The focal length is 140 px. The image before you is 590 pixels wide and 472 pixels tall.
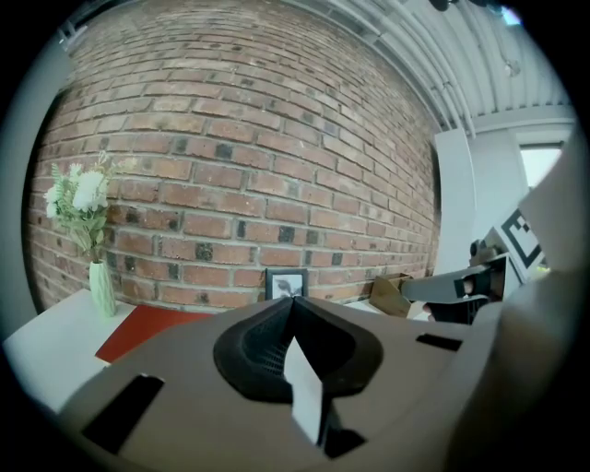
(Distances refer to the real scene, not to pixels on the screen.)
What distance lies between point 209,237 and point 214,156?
184 mm

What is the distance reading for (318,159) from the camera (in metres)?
0.366

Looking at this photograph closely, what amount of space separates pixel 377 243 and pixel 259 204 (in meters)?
0.462

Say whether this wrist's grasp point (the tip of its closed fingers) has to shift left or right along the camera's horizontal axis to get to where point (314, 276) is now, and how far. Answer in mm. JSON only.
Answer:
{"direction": "right", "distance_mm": 55}

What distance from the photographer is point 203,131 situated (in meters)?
0.247

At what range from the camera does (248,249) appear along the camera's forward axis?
31.7cm

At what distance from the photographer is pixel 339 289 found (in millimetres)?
439

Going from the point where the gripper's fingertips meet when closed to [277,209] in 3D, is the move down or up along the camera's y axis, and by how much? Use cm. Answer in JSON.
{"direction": "up", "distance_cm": 10.9}

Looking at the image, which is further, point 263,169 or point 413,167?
point 413,167

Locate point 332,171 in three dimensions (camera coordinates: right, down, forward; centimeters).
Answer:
(11.7, -18.2, 39.0)

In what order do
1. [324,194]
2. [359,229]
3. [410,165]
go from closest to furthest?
[324,194] < [359,229] < [410,165]

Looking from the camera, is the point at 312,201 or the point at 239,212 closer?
the point at 239,212

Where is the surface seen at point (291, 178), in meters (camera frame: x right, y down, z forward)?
(-0.004, -0.139, 0.343)

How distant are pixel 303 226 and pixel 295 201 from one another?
0.069 m

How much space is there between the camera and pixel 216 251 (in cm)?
28.9

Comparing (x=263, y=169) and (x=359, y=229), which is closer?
(x=263, y=169)

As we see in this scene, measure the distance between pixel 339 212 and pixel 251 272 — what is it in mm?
303

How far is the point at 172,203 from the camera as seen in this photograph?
0.795 ft

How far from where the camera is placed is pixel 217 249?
290 millimetres

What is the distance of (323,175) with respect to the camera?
0.376 meters

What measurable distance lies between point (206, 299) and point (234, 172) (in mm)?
307

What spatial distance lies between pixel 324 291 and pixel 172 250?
1.405 feet

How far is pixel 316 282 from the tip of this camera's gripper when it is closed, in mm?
312

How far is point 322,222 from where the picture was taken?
1.272 ft

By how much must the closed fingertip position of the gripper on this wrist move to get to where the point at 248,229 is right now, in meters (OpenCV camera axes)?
(-0.112, -0.061, 0.204)

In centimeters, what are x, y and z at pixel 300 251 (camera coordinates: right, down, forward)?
(2.1, 5.1, 37.1)

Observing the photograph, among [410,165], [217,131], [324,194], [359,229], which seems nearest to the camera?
[217,131]
